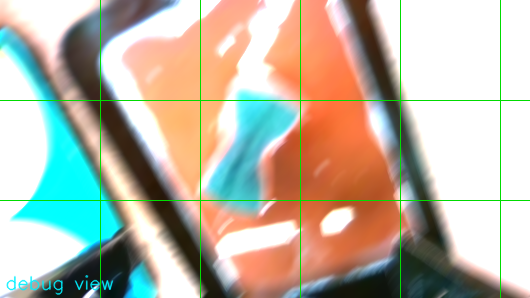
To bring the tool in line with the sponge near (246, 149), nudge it left.
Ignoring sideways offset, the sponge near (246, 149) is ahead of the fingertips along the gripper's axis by 96 millimetres.
